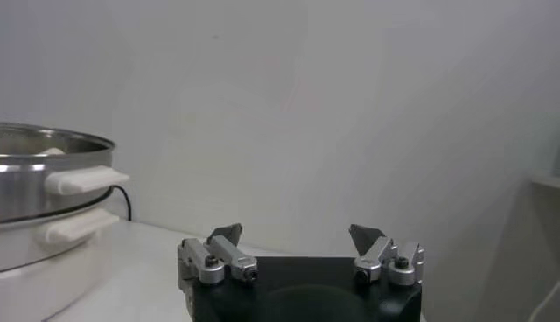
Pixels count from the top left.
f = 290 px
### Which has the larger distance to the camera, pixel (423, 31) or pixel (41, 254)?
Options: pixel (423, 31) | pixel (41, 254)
pixel (423, 31)

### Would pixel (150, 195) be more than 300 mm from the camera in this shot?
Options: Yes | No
Yes

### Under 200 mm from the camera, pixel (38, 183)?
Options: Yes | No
No

